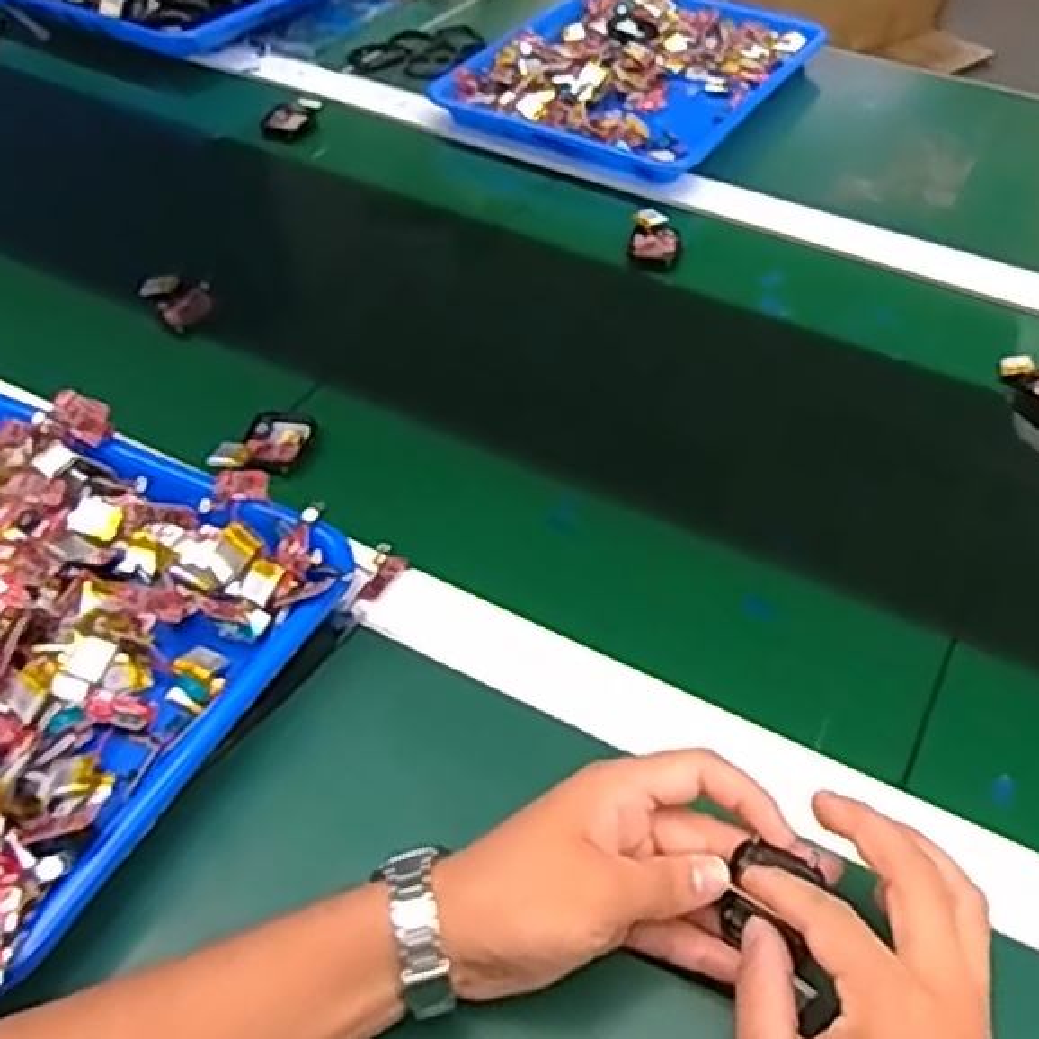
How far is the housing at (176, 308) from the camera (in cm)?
73.5
